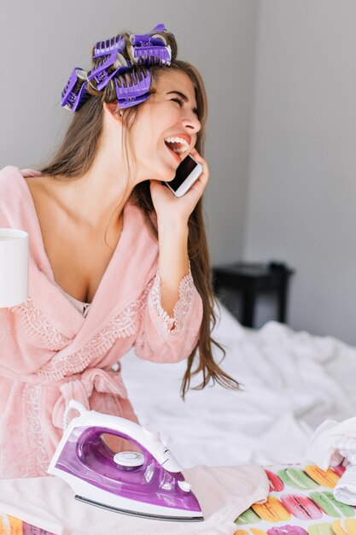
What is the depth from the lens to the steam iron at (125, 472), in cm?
104.6
